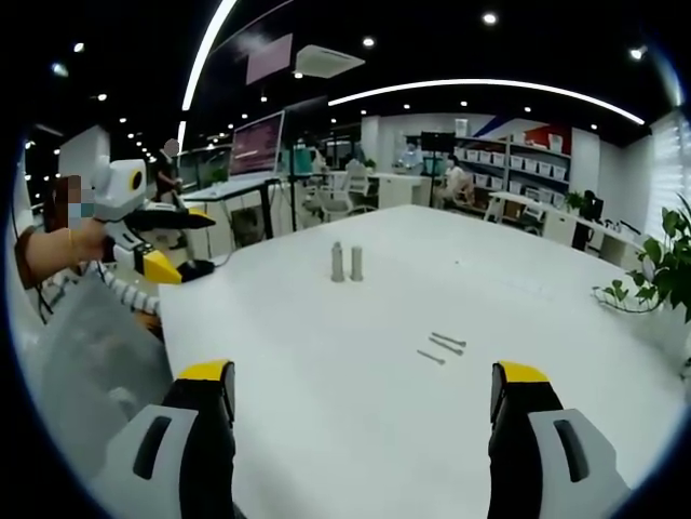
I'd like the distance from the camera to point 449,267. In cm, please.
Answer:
Around 49 centimeters
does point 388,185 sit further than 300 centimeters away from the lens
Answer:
Yep
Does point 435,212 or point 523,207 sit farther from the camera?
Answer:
Point 523,207
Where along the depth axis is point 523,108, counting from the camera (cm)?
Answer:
Around 330 centimeters
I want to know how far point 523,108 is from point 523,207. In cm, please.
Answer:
Around 252 centimeters
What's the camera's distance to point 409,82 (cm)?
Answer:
Around 327 centimeters
